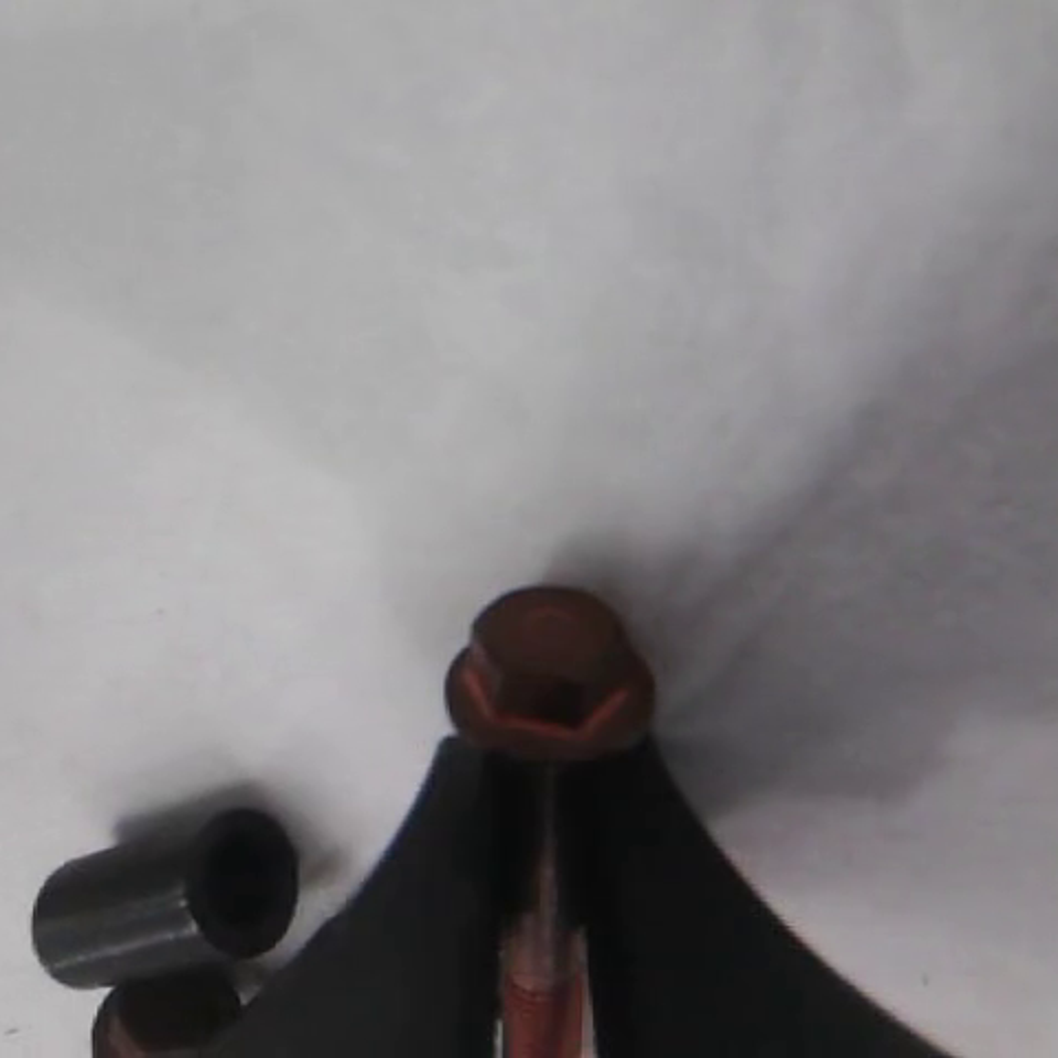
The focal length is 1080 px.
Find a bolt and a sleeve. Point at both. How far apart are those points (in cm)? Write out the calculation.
Bolt: at (552, 671), depth ≈ 9.7 cm
Sleeve: at (166, 895), depth ≈ 12.6 cm
Gap across the image ≈ 5.4 cm
Depth gap = 12.6 − 9.7 = 2.9 cm
Straight-line distance = √(gap across the image² + depth gap²) = √(5.4² + 2.9²) = 6.1 cm
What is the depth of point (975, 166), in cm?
8.2
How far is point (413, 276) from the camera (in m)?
0.103
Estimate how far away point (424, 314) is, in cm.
10.4
